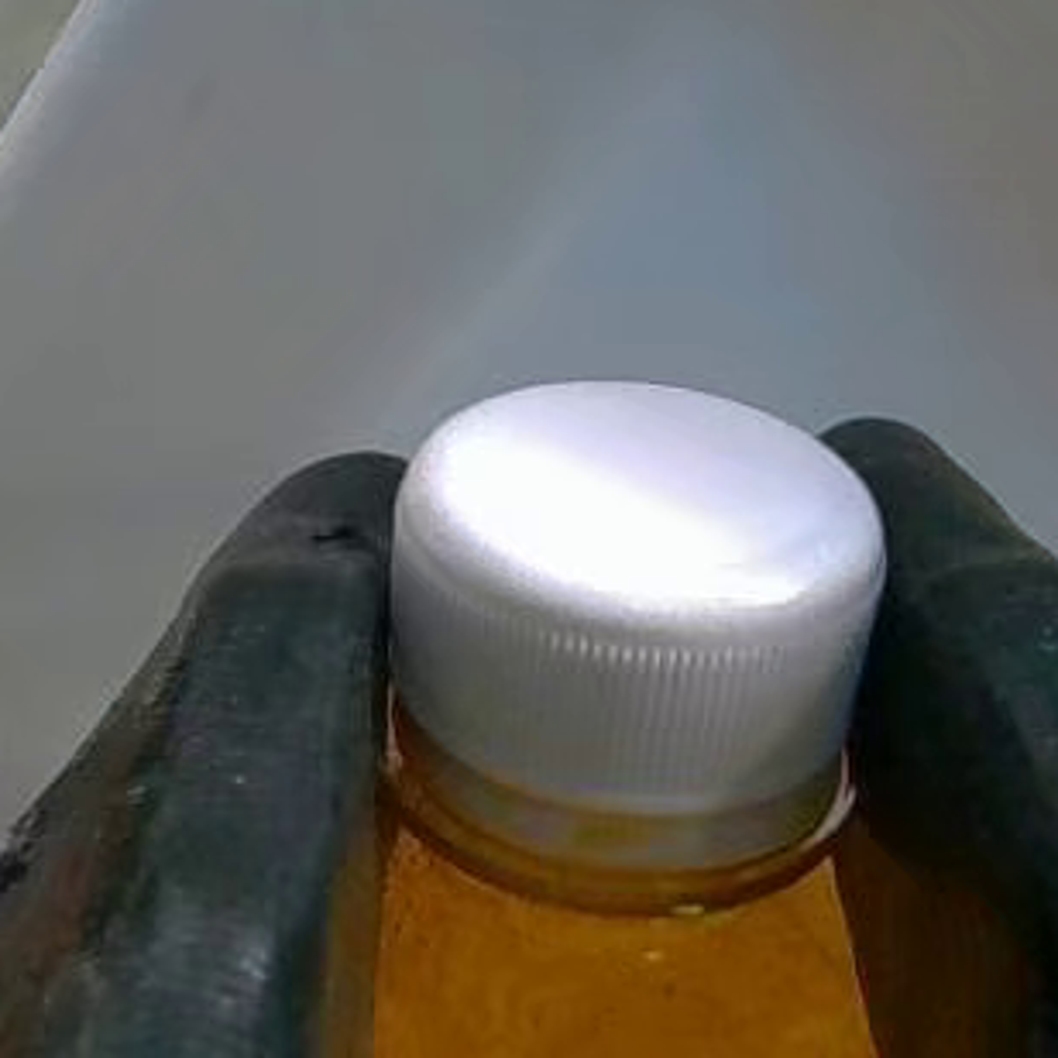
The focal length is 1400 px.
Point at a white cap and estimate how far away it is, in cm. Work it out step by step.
Pixel: (633, 565)
Endpoints: (391, 606), (864, 646)
Size in the image = √((864 - 391)² + (646 - 606)²) = 475 px
Real size ≈ 2.5 cm
Depth = focal length · real size / size in the image = 1400 · 2.5 / 475 = 7.4 cm
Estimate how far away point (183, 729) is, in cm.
6.3
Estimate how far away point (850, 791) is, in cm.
7.9
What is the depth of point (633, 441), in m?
0.08
